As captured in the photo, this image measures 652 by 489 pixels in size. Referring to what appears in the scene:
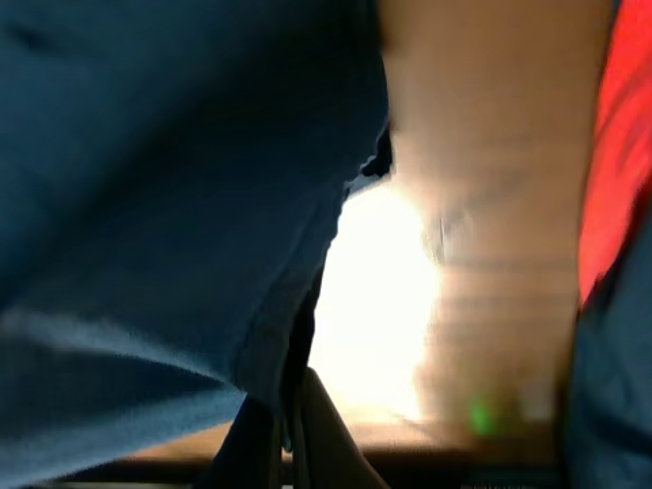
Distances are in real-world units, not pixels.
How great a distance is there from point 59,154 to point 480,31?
22.4cm

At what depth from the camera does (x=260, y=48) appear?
20.4 centimetres

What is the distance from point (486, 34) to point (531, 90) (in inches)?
1.26

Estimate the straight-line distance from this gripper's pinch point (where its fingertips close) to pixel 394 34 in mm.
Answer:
168

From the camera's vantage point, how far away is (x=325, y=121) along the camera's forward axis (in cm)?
21.3

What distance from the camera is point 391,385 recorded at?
29.5 cm

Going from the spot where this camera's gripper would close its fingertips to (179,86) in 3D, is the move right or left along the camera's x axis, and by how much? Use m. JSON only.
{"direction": "left", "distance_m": 0.064}

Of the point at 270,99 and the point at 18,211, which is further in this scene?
the point at 18,211

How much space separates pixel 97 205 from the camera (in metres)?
0.244

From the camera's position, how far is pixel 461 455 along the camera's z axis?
0.319 meters

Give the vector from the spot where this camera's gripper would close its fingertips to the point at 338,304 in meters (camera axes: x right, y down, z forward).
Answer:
(0.016, 0.002, 0.174)

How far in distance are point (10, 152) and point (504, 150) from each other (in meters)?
0.267

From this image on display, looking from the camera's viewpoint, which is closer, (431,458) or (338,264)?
(338,264)

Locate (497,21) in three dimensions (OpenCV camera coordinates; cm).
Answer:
(7.2, -9.4, 19.1)

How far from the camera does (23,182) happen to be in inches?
9.60

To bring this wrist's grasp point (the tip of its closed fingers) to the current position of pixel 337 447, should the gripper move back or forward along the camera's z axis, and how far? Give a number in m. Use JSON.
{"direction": "back", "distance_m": 0.030}

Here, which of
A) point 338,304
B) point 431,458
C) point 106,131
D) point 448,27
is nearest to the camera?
point 448,27

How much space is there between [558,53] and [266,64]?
0.417 ft

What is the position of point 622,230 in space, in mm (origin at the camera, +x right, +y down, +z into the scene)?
(134, -7, 212)

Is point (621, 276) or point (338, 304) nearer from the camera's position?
point (621, 276)

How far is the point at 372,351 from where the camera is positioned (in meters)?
0.282

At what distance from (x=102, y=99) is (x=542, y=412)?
1.049ft

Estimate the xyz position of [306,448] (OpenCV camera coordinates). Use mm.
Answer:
(-3, 30, 65)

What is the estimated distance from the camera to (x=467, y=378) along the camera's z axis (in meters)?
0.285

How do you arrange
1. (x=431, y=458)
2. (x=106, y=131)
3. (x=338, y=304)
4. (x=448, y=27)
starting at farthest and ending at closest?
(x=431, y=458)
(x=338, y=304)
(x=106, y=131)
(x=448, y=27)

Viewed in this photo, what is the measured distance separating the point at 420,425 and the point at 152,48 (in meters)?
0.284

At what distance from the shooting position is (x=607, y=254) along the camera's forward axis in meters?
0.222
